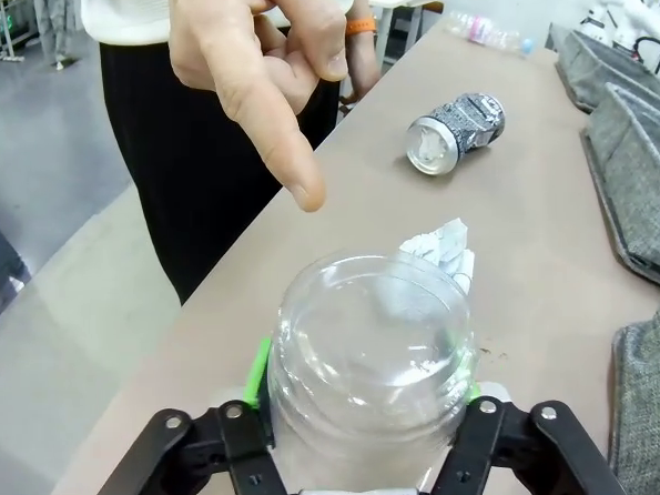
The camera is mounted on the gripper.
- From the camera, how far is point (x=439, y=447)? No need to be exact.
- Maybe 10 cm.
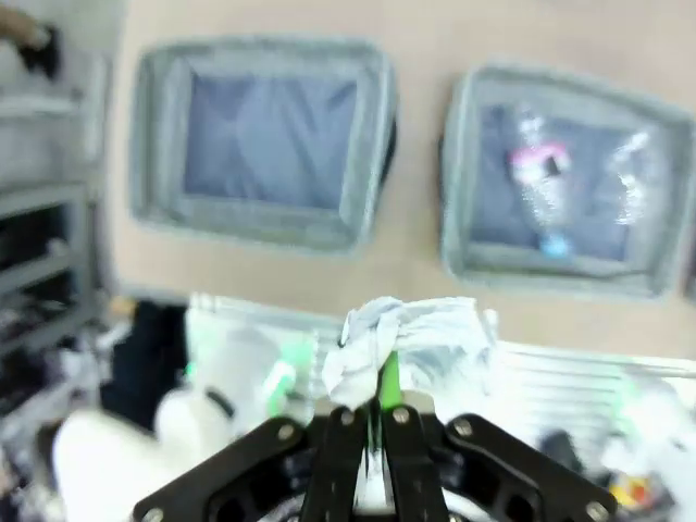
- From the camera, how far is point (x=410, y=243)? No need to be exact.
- Maybe 45 cm.
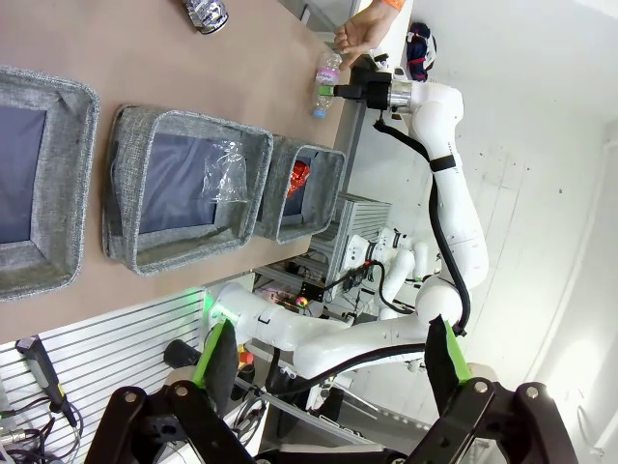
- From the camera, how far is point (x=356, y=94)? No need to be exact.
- Maybe 77 cm.
